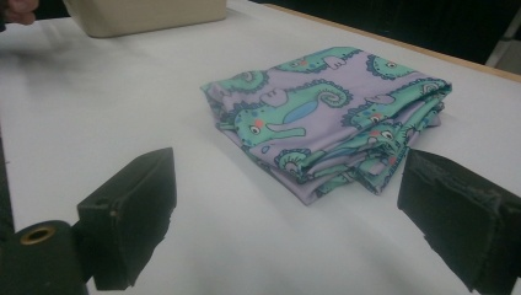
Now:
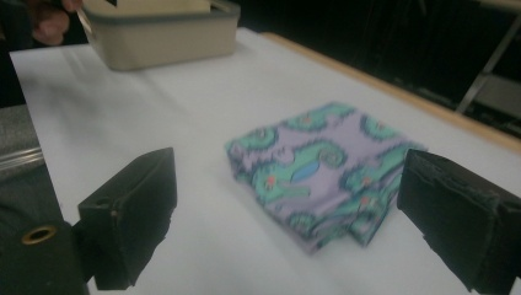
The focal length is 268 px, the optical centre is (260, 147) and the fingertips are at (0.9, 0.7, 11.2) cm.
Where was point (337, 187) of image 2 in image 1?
[339, 125]
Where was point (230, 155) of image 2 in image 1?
[208, 96]
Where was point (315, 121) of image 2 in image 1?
[312, 63]
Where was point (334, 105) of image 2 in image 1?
[336, 48]
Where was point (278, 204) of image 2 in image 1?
[265, 146]
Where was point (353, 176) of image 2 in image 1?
[359, 114]
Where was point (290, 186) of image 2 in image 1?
[282, 127]
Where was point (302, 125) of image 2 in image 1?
[298, 68]
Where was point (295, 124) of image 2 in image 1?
[289, 67]
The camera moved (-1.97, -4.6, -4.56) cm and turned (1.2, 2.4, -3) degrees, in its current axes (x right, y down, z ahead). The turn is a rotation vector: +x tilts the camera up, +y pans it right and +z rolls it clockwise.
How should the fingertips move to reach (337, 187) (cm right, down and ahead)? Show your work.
In image 1: (339, 125)
Lens distortion: small
Corrected for the turn = (339, 125) rotated by (-1.2, -2.4, 3) degrees = (328, 135)
Disparity in y = 135 - 187 = -52 px
Pixels from centre = 135 - 147 = -12 px
Depth = (focal length · move down - pixels from centre · move ahead) / disparity = (268 · (-4.6) - (-12) · (-4.56)) / (-52) = (-1232.8 - 54.72) / (-52) = -1287.52 / (-52) = 24.8 cm
Right of the camera = (x - centre x) · depth / focal length = (337 - 260) · 24.8 / 268 = 7.1 cm
Down from the camera = (y - centre y) · depth / focal length = (187 - 147) · 24.8 / 268 = 3.7 cm
From the fingertips = (right, down, depth) - fingertips = (7.1, 3.7, 24.8) - (0.9, 0.7, 11.2) = (6.2, 3.0, 13.6) cm
Between the fingers? no
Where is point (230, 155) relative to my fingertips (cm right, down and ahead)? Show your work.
In image 1: (208, 96)
Lens distortion: small
Corrected for the turn = (208, 96) rotated by (-1.2, -2.4, 3) degrees = (199, 98)
Disparity in y = 98 - 155 = -57 px
Pixels from centre = 98 - 147 = -49 px
Depth = (focal length · move down - pixels from centre · move ahead) / disparity = (268 · (-4.6) - (-49) · (-4.56)) / (-57) = (-1232.8 - 223.44) / (-57) = -1456.24 / (-57) = 25.5 cm
Right of the camera = (x - centre x) · depth / focal length = (230 - 260) · 25.5 / 268 = -2.9 cm
Down from the camera = (y - centre y) · depth / focal length = (155 - 147) · 25.5 / 268 = 0.8 cm
From the fingertips = (right, down, depth) - fingertips = (-2.9, 0.8, 25.5) - (0.9, 0.7, 11.2) = (-3.8, 0.1, 14.3) cm
Between the fingers? no
